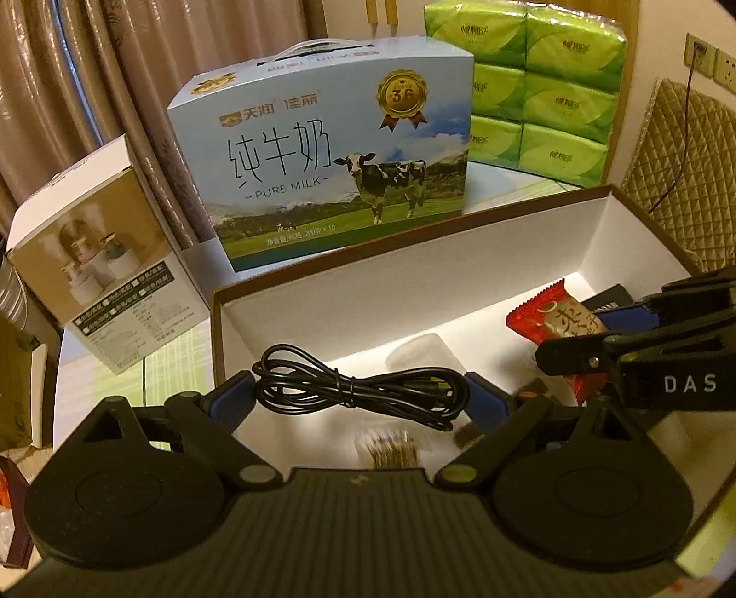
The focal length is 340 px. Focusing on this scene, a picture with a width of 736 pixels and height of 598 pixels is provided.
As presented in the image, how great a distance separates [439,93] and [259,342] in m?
0.26

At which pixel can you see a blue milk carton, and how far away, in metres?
[321,152], 0.288 metres

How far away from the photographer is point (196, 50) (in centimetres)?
75.1

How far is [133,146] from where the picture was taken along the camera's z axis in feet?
2.76

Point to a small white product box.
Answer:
(92, 262)

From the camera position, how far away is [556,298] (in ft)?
0.55

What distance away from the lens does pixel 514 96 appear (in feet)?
1.21

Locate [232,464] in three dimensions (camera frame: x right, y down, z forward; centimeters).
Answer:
(-2.7, 3.6, 6.3)

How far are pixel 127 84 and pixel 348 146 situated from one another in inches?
38.59

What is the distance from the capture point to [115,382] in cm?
28.5

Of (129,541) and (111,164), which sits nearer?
(129,541)

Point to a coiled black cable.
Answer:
(359,389)

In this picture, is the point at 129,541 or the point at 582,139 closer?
the point at 129,541

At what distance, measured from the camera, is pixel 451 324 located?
299 millimetres

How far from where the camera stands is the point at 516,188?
43.1cm

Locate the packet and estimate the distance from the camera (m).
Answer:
[557,317], 0.161 m

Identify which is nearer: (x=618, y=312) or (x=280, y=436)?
(x=618, y=312)

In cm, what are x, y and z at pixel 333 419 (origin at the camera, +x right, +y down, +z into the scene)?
(-2.1, 9.8, 25.5)

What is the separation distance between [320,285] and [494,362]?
0.530 feet

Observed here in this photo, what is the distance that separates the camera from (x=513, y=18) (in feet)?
0.92

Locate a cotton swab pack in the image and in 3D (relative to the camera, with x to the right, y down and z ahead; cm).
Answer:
[386, 444], at (1.8, 10.1, 21.5)

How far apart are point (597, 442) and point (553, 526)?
0.03 meters
